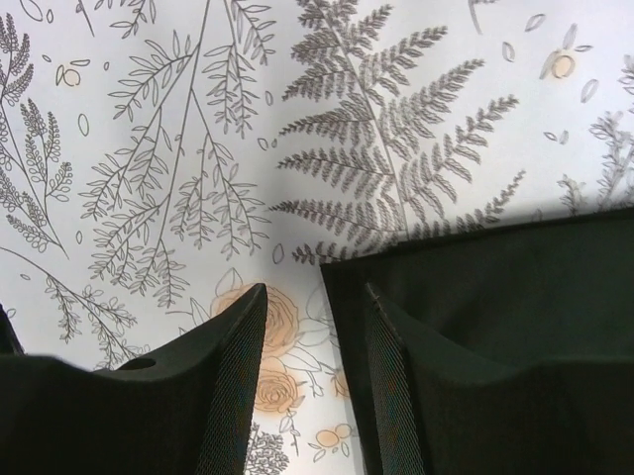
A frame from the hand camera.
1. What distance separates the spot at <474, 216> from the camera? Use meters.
0.161 m
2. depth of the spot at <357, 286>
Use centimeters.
16.5 cm
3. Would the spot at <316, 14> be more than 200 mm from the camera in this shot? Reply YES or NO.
NO
